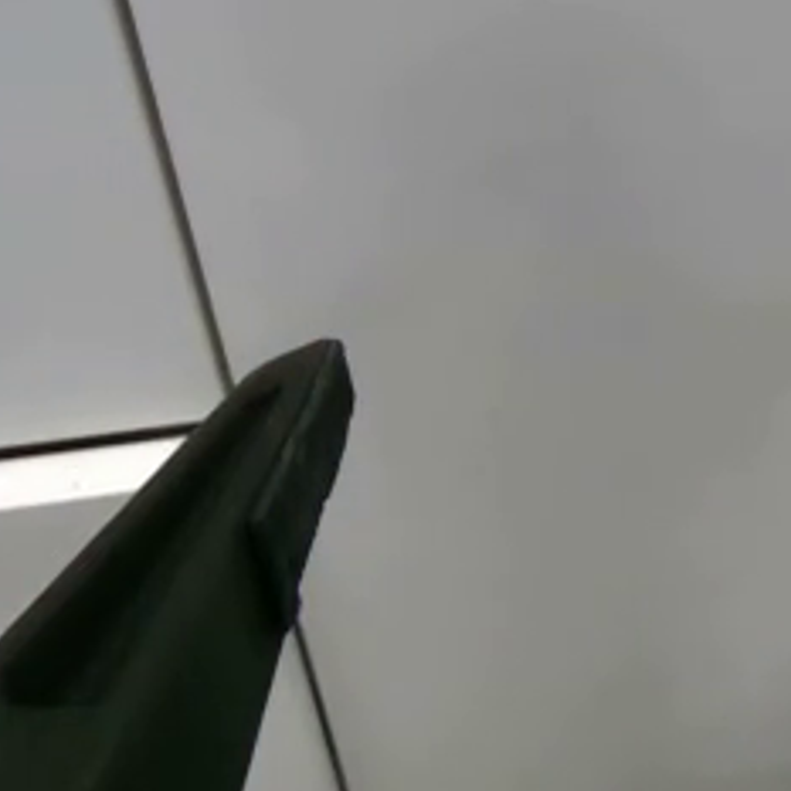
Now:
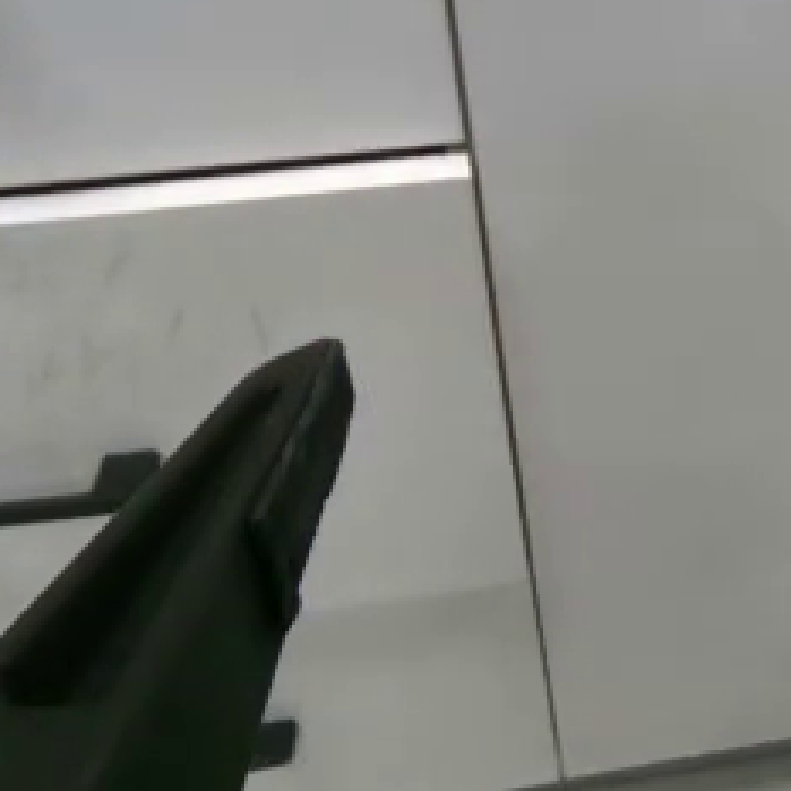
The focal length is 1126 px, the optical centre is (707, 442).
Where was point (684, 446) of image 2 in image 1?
[546, 725]
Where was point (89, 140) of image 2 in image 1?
out of view
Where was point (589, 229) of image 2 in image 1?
[407, 510]
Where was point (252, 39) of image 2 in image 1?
out of view
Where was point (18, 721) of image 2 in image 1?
on the gripper
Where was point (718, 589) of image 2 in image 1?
out of view
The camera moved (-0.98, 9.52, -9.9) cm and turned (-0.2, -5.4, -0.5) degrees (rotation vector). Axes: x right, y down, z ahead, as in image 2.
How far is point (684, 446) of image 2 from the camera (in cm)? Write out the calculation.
Match in image 1: (546, 725)
Lens distortion: small
With the camera's turn undone = (546, 725) rotated by (0.2, 5.4, 0.5) degrees = (651, 717)
Shift in y = 717 - 446 = 271 px
Pixels from centre = 717 - 442 = 275 px
Depth = (focal length * move down - pixels from centre * move ahead) / shift = (1126 * 9.52 - 275 * (-9.9)) / 271 = (10719.52 - (-2722.5)) / 271 = 13442.02 / 271 = 49.6 cm
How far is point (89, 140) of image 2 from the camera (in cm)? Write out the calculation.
Match in image 1: out of view, so can't triangulate
Depth by eye ≈ 35.8 cm
